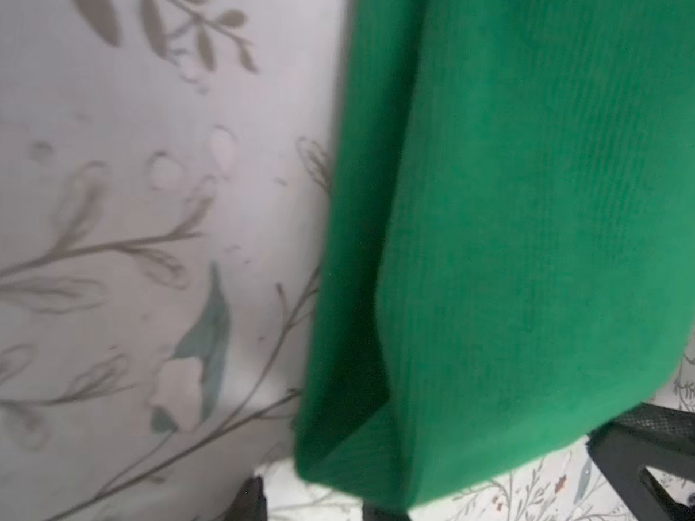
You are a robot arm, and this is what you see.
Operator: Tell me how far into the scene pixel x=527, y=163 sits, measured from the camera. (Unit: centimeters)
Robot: 8.6
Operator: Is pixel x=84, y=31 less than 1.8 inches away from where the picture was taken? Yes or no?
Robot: No
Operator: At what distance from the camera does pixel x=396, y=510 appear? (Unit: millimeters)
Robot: 71
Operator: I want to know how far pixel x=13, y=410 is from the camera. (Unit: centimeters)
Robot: 6.2
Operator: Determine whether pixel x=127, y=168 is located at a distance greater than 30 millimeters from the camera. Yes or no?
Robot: Yes
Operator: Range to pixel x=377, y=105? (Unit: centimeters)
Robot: 8.7
